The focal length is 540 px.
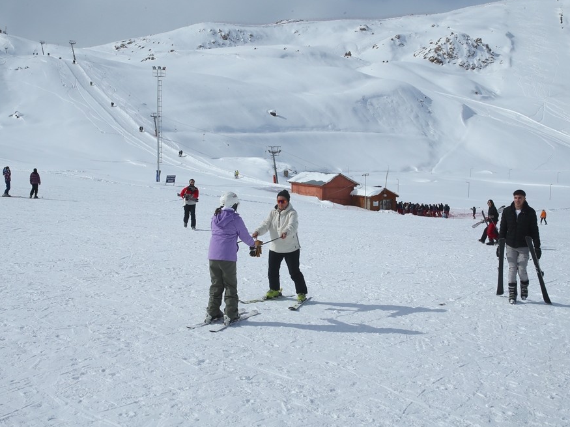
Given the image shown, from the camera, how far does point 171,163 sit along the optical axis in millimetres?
57008

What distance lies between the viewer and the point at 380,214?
27.4 metres

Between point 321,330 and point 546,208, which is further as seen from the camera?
point 546,208

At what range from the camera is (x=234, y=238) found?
6191mm

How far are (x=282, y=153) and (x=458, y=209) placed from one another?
3510 centimetres

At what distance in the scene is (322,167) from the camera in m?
71.6

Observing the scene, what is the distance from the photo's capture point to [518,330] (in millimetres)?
6814

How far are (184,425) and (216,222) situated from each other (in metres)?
2.58

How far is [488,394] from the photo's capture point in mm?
4960

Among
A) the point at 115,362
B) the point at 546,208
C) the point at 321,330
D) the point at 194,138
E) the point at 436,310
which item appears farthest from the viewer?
the point at 194,138

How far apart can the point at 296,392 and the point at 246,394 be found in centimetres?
44

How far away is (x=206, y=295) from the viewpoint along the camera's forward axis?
7753 millimetres

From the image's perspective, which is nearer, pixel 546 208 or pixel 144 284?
pixel 144 284

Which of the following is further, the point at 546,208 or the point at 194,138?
the point at 194,138

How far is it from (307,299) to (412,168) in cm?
7097

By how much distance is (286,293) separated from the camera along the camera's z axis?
26.7 ft

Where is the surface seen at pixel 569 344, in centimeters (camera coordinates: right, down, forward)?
(335, 154, 645)

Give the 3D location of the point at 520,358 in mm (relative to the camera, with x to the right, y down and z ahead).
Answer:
(2545, 1565, 5903)

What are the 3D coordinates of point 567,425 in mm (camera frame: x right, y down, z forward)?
(2355, 1767, 4566)

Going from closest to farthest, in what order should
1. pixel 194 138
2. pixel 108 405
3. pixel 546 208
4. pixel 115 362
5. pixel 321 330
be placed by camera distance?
pixel 108 405, pixel 115 362, pixel 321 330, pixel 546 208, pixel 194 138

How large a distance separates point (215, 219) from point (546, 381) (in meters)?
3.80

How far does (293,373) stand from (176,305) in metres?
2.58

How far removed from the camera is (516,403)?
484 cm
